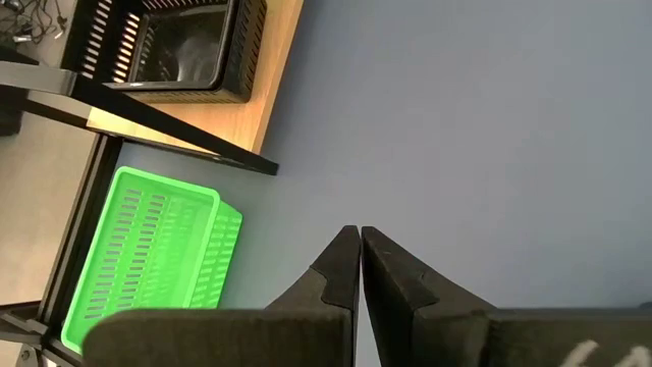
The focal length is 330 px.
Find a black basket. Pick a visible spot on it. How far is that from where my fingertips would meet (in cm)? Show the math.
Where the fingertips would meet: pixel (359, 244), depth ~ 11.0 cm
Black basket: pixel (170, 50), depth ~ 30.8 cm
Forward = object depth - fingertip depth = 30.8 - 11.0 = 19.8 cm
Right of the fingertips ~ -15.9 cm
Down from the fingertips ~ -14.7 cm
Distance = sqrt(forward**2 + right**2 + down**2) = sqrt(19.8**2 + (-15.9)**2 + (-14.7)**2) = 29.3 cm
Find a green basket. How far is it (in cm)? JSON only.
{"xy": [168, 225], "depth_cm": 32.7}
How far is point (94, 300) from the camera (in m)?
0.288
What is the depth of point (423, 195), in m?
0.256
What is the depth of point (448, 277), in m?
0.238
